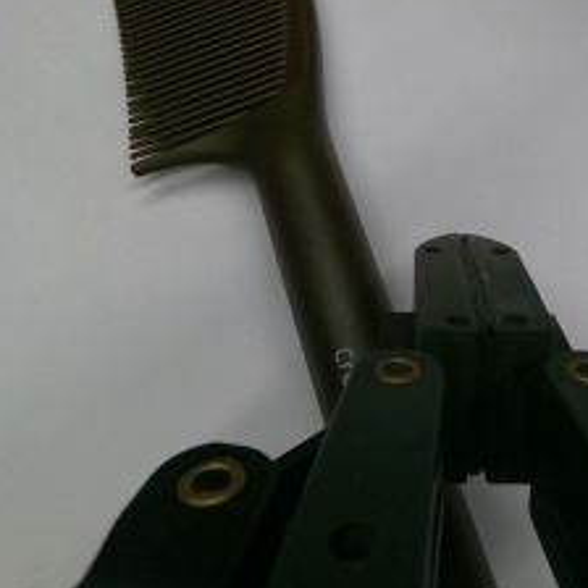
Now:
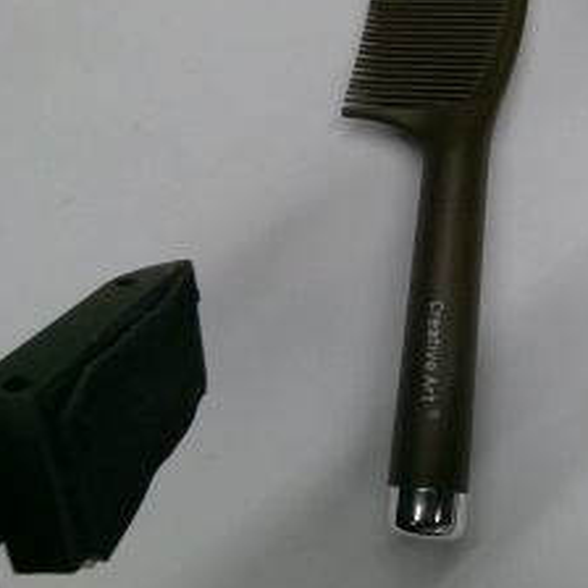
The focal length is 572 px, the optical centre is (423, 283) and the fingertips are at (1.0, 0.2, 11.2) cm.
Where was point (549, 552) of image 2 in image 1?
out of view
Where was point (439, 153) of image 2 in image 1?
[270, 166]
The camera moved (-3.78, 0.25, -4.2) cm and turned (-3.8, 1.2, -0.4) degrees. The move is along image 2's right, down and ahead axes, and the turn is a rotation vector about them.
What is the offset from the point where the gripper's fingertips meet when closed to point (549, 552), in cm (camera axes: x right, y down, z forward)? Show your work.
In image 1: out of view, so can't triangulate
Depth ≈ 14.2 cm
Right of the camera = (x - centre x) × depth / focal length = (549 - 423) × 14.2 / 572 = 3.1 cm
Down from the camera = (y - centre y) × depth / focal length = (552 - 283) × 14.2 / 572 = 6.7 cm
Offset = (right, down, depth) - fingertips = (3.1, 6.7, 14.2) - (1.0, 0.2, 11.2) = (2.1, 6.5, 3.0) cm
Between the fingers? no
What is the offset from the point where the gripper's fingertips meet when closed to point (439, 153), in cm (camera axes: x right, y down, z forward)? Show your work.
In image 1: (270, 166)
Lens distortion: small
Without the rotation = (270, 166) rotated by (3.8, -1.2, 0.4) degrees = (255, 124)
Disparity in x = 255 - 439 = -184 px
Pixels from centre = 255 - 423 = -168 px
Depth = (focal length × move right - pixels from centre × move ahead) / disparity = (572 × (-3.78) - (-168) × (-4.2)) / (-184) = (-2162.16 - 705.6) / (-184) = -2867.76 / (-184) = 15.6 cm
Right of the camera = (x - centre x) × depth / focal length = (439 - 423) × 15.6 / 572 = 0.4 cm
Down from the camera = (y - centre y) × depth / focal length = (153 - 283) × 15.6 / 572 = -3.5 cm
Offset = (right, down, depth) - fingertips = (0.4, -3.5, 15.6) - (1.0, 0.2, 11.2) = (-0.6, -3.7, 4.4) cm
Between the fingers? no
